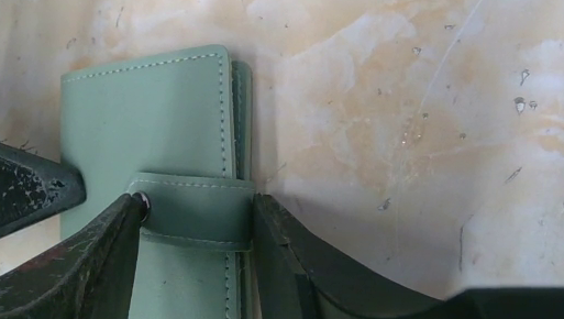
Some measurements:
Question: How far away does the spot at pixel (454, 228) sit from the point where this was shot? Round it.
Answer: Roughly 13 cm from the viewpoint.

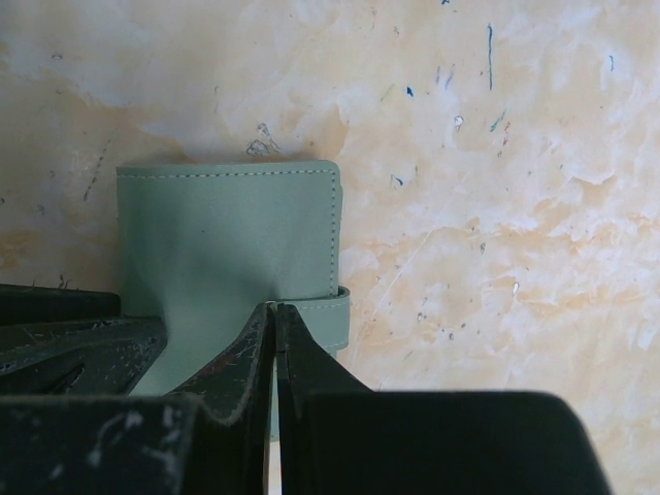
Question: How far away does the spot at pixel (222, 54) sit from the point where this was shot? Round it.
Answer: Roughly 15 cm from the viewpoint.

